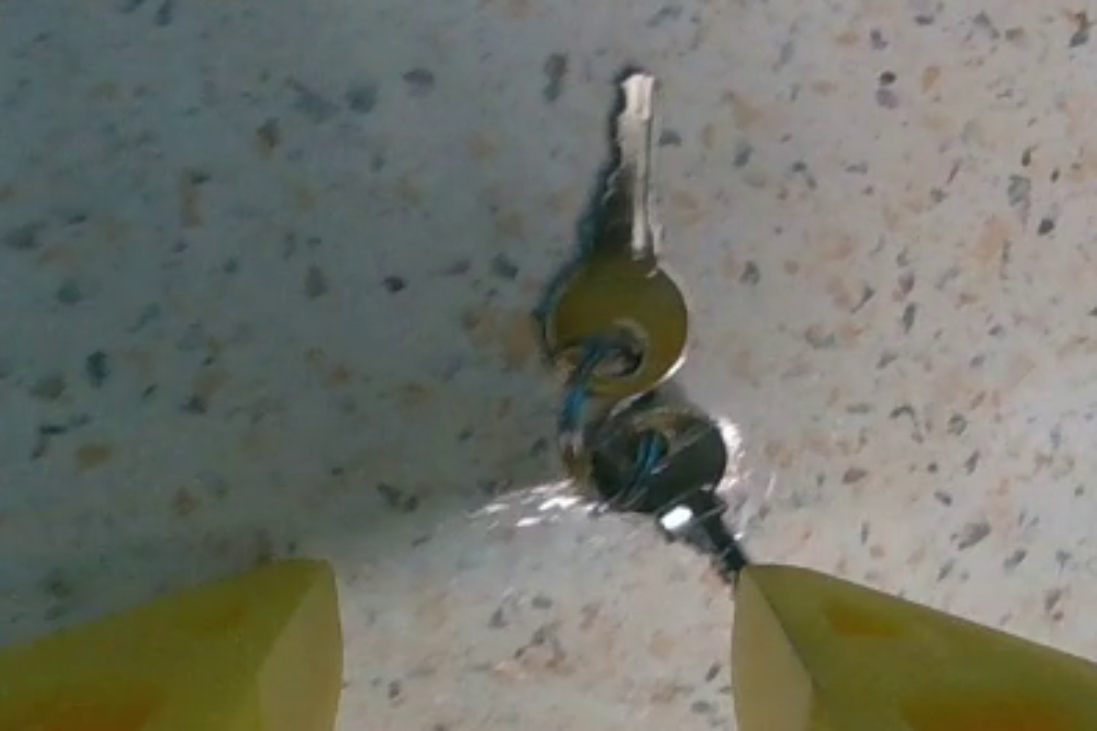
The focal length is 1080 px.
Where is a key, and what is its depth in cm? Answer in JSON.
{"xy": [660, 458], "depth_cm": 10.8}
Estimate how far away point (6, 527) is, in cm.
9.0
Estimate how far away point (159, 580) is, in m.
0.10
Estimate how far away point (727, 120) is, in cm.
10.2
